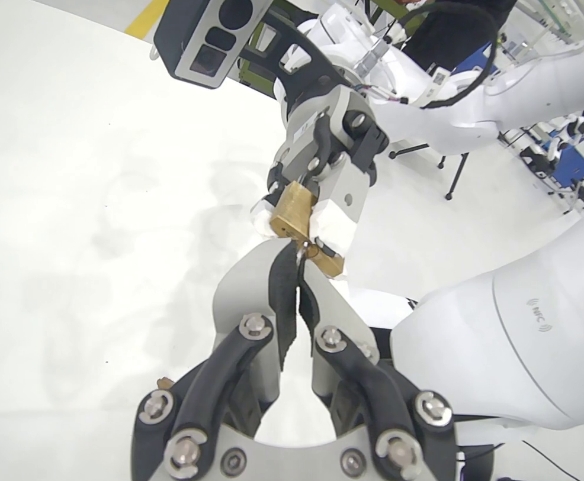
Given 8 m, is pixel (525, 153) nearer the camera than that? yes
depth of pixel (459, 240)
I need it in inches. 87.6 in
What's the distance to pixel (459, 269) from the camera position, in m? 1.990 m
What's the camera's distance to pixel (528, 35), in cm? 394.4 cm
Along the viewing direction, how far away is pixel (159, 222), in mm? 341 mm
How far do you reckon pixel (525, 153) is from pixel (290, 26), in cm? 618.0 cm
